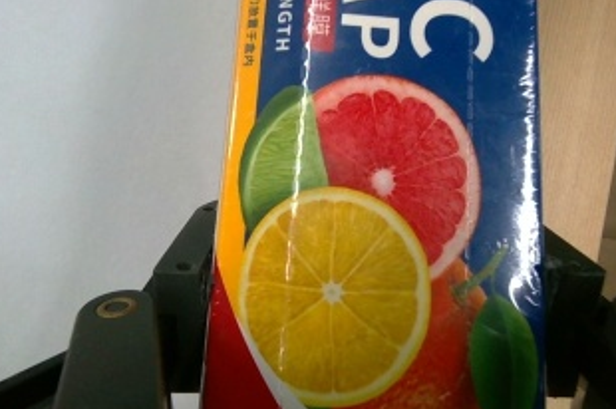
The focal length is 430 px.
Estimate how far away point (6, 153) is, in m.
0.188
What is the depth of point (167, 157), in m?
0.192
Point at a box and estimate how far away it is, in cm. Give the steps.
Pixel: (374, 338)
Edge pixels: (219, 222), (539, 222)
Span in the image = 539 - 219 = 320 px
True span ~ 5.4 cm
Depth = focal length * true span / span in the image = 430 * 5.4 / 320 = 7.3 cm
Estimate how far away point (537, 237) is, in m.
0.071
